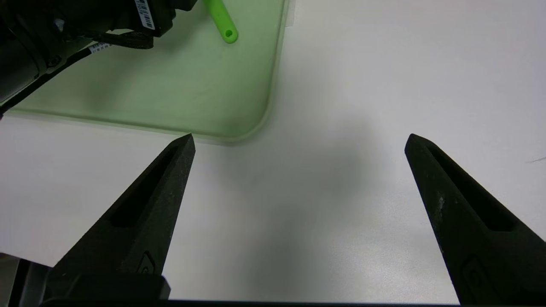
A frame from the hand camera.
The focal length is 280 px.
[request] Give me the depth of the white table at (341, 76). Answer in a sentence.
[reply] From the look of it, the white table at (341, 76) is 0.228 metres from the camera.
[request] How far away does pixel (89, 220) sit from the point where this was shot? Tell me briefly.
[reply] The scene depth at pixel (89, 220) is 0.262 metres.
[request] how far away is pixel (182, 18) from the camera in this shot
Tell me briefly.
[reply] Along the camera's viewing axis, pixel (182, 18) is 0.264 metres out.
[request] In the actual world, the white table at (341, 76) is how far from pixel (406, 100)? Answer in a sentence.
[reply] The estimated distance from pixel (406, 100) to the white table at (341, 76) is 0.054 metres.
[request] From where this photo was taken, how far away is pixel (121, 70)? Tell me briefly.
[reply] Along the camera's viewing axis, pixel (121, 70) is 0.272 metres out.
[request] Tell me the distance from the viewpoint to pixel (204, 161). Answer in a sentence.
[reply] From the look of it, pixel (204, 161) is 0.244 metres from the camera.
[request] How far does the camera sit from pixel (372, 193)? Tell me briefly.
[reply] Pixel (372, 193) appears at a camera distance of 0.212 metres.
